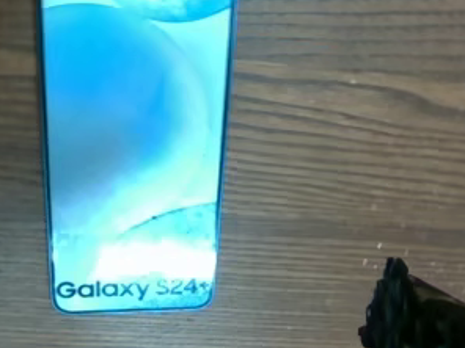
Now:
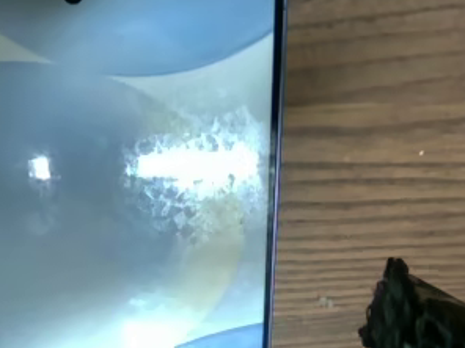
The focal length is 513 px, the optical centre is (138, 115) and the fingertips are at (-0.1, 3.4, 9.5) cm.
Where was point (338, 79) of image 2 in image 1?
[264, 46]
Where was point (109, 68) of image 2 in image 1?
[148, 14]
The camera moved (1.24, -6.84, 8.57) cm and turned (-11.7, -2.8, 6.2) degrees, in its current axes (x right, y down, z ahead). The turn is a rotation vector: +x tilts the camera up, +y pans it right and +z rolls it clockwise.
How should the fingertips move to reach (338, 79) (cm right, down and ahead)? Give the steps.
Match in image 1: (264, 46)
Lens distortion: small
Corrected for the turn = (264, 46) rotated by (11.7, 2.8, -6.2) degrees = (284, -83)
Disparity in y = -83 - 79 = -162 px
Pixels from centre = -83 - 115 = -198 px
Depth = (focal length * move down - pixels from centre * move ahead) / disparity = (513 * (-6.84) - (-198) * 8.57) / (-162) = (-3508.92 - (-1696.86)) / (-162) = -1812.06 / (-162) = 11.2 cm
Right of the camera = (x - centre x) * depth / focal length = (338 - 138) * 11.2 / 513 = 4.4 cm
Down from the camera = (y - centre y) * depth / focal length = (79 - 115) * 11.2 / 513 = -0.8 cm
From the fingertips = (right, down, depth) - fingertips = (4.4, -0.8, 11.2) - (-0.1, 3.4, 9.5) = (4.5, -4.2, 1.7) cm
Between the fingers? no
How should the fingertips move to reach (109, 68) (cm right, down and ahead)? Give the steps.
Match in image 1: (148, 14)
Lens distortion: small
Corrected for the turn = (148, 14) rotated by (11.7, 2.8, -6.2) degrees = (157, -103)
Disparity in y = -103 - 68 = -171 px
Pixels from centre = -103 - 115 = -218 px
Depth = (focal length * move down - pixels from centre * move ahead) / disparity = (513 * (-6.84) - (-218) * 8.57) / (-171) = (-3508.92 - (-1868.26)) / (-171) = -1640.66 / (-171) = 9.6 cm
Right of the camera = (x - centre x) * depth / focal length = (109 - 138) * 9.6 / 513 = -0.5 cm
Down from the camera = (y - centre y) * depth / focal length = (68 - 115) * 9.6 / 513 = -0.9 cm
From the fingertips = (right, down, depth) - fingertips = (-0.5, -0.9, 9.6) - (-0.1, 3.4, 9.5) = (-0.4, -4.3, 0.1) cm
Between the fingers? no
